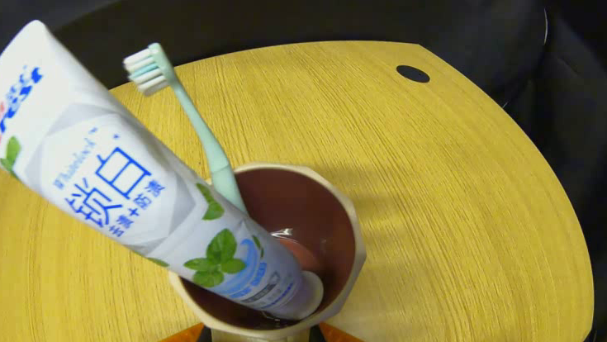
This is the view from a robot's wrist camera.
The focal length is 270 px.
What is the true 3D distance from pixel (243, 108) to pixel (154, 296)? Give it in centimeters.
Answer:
Approx. 24.0 cm.
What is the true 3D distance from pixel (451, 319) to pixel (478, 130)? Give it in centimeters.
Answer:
Approx. 27.0 cm.
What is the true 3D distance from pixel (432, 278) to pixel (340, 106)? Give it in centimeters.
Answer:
Approx. 22.4 cm.
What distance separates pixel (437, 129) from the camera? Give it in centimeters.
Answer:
Approx. 29.2 cm.
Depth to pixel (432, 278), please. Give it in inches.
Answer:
Approx. 7.3 in.
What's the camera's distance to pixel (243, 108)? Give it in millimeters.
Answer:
Approx. 292 mm.
